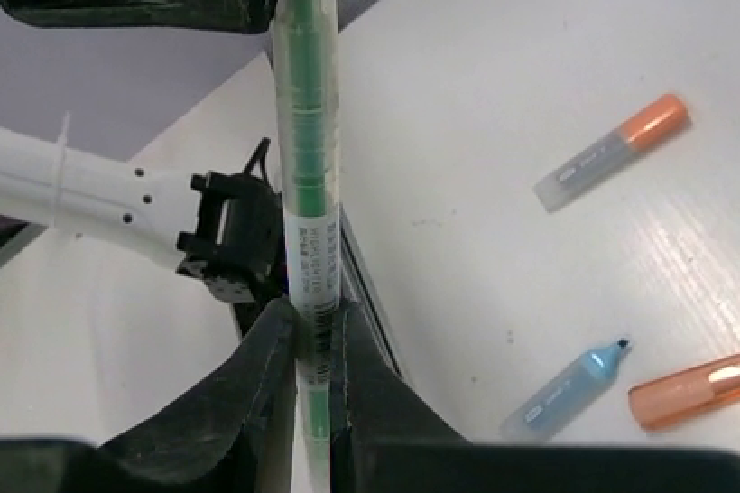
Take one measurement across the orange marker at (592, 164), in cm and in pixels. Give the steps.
Physical span: about 11.9 cm
Edges: (540, 200), (682, 104)
Span in the image = sqrt((682 - 540)^2 + (200 - 104)^2) = 171 px
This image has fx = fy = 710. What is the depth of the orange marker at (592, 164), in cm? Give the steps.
Depth = focal length * physical span / span in the image = 710 * 11.9 / 171 = 49.4 cm
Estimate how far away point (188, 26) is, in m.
0.117
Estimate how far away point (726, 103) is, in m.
0.490
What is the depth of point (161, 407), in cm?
67.5
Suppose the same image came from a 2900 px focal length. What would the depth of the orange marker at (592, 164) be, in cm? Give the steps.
Depth = focal length * physical span / span in the image = 2900 * 11.9 / 171 = 201.8 cm
